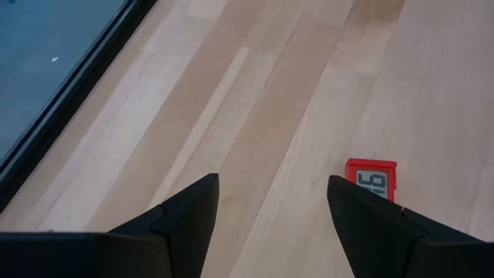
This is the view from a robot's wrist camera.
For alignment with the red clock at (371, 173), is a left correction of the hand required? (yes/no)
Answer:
no
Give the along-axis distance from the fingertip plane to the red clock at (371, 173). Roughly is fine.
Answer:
7 cm
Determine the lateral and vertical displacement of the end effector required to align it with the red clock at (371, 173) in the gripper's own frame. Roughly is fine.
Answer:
8 cm right, 3 cm down
